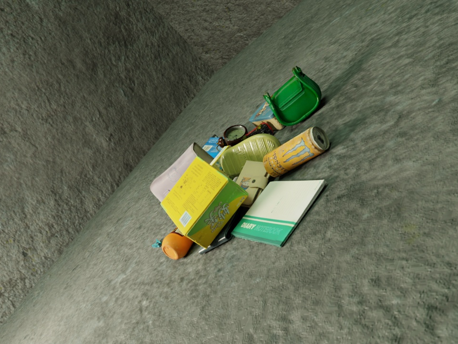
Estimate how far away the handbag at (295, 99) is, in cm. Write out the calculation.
Opposite edges: (274, 116), (313, 80)
Real size ≈ 13.7 cm
Size in pixels = √((313 − 274)² + (116 − 80)²) = 53 px
Focal length ≈ 440 px
Distance from the camera = focal length × real size ÷ size in pixels = 440 × 13.7 ÷ 53 = 113.7 cm
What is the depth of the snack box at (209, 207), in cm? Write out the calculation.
Opposite edges: (223, 174), (179, 231)
Real size ≈ 16.9 cm
Size in pixels = √((223 − 179)² + (231 − 174)²) = 72 px
Distance from the camera = focal length × real size ÷ size in pixels = 440 × 16.9 ÷ 72 = 103.3 cm
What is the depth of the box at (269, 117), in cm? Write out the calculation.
Opposite edges: (257, 108), (282, 128)
Real size ≈ 9.5 cm
Size in pixels = √((282 − 257)² + (128 − 108)²) = 32 px
Distance from the camera = focal length × real size ÷ size in pixels = 440 × 9.5 ÷ 32 = 130.6 cm
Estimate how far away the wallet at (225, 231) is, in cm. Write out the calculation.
Opposite edges: (244, 208), (200, 254)
Real size ≈ 14.5 cm
Size in pixels = √((244 − 200)² + (254 − 208)²) = 64 px
Distance from the camera = focal length × real size ÷ size in pixels = 440 × 14.5 ÷ 64 = 99.7 cm
